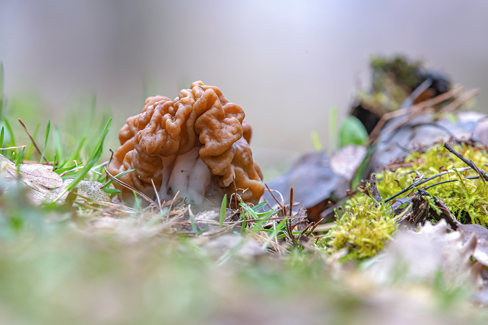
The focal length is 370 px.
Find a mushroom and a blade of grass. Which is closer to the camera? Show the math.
Mushroom: at (189, 148), depth ≈ 23.7 cm
Blade of grass: at (89, 162), depth ≈ 21.5 cm
Depths: 21.5 < 23.7
Closer: blade of grass
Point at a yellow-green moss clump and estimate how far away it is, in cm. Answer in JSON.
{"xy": [361, 227], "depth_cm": 18.3}
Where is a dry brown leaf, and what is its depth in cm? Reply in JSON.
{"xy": [427, 256], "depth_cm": 15.0}
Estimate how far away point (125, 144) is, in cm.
25.1
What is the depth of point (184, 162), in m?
0.245
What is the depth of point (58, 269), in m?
0.117
